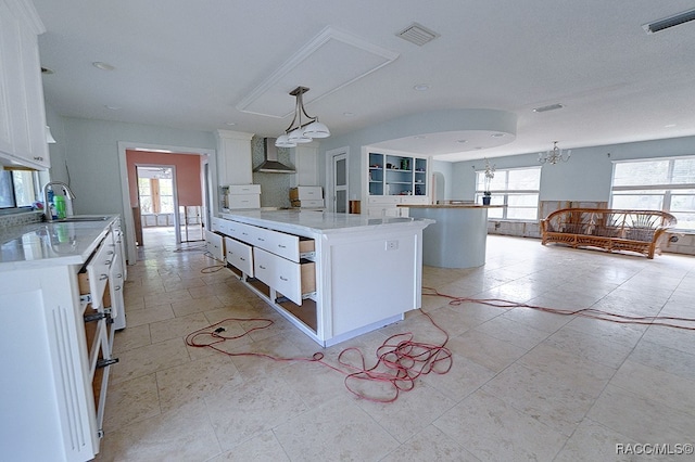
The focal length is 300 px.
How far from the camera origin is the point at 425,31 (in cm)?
216

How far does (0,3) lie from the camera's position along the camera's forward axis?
157cm

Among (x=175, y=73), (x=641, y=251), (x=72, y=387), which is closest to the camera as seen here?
(x=72, y=387)

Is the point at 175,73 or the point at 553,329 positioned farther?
the point at 175,73

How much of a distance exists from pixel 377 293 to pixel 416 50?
2.01 meters

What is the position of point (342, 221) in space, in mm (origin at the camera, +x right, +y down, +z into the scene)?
(-38, -73, 2324)

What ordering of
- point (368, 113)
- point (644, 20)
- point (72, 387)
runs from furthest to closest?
point (368, 113) > point (644, 20) > point (72, 387)

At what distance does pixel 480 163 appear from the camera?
8.96m

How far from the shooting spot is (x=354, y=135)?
5.60 meters

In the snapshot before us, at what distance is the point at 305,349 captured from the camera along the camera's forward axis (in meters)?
2.10

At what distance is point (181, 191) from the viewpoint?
7906 mm

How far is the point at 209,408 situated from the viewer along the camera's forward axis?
1518 millimetres

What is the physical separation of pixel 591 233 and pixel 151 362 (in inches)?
303

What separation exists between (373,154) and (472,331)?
4154 mm

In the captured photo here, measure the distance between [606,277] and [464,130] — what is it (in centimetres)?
277

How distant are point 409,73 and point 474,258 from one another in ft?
9.55

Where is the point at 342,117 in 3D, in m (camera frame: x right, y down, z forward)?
(-0.08, -1.75, 4.56)

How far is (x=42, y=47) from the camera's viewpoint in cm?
232

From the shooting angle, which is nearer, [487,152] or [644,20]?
[644,20]

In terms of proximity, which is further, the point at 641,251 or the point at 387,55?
the point at 641,251

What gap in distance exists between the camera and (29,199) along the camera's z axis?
317 cm

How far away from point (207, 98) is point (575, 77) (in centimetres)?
402

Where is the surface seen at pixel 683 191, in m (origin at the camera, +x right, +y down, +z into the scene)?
(6.67, -0.79, 5.86)
